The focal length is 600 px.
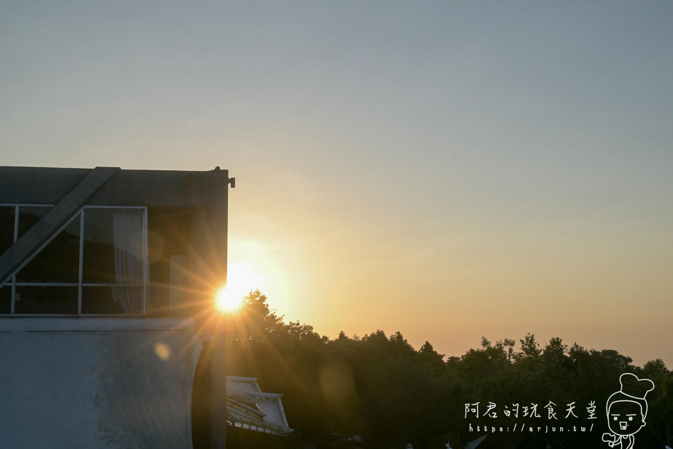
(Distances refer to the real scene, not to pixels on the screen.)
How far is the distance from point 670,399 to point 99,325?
55.4 metres

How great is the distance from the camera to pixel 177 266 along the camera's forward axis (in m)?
17.1

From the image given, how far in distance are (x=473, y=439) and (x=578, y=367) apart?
15981 millimetres

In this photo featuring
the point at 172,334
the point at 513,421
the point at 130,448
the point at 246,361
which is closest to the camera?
the point at 130,448

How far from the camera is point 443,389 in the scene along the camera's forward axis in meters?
58.8

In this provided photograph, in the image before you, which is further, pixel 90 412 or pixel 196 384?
pixel 196 384

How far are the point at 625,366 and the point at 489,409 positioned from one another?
31284mm

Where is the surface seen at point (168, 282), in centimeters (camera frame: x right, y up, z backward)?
(-470, -164, -1684)

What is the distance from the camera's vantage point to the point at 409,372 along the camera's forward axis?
5972 cm

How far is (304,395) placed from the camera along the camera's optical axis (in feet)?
205

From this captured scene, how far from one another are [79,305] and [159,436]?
4327 millimetres

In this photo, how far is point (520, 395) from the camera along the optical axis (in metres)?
52.4

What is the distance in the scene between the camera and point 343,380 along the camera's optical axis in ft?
219

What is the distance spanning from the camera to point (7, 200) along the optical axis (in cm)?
1622

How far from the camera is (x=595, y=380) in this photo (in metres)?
58.8

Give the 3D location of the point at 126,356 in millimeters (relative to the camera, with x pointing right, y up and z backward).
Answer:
(-5230, -3289, -14961)

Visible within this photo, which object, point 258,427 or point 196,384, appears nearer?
point 196,384

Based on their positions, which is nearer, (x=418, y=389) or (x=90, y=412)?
(x=90, y=412)

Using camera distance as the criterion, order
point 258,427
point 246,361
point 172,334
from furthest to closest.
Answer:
point 246,361 > point 258,427 > point 172,334

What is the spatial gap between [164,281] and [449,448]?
1239 inches

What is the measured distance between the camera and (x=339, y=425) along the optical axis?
62531 mm

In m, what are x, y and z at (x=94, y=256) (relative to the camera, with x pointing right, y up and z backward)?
(-6.56, -0.88, -16.27)

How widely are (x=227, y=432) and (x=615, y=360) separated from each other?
6588 centimetres
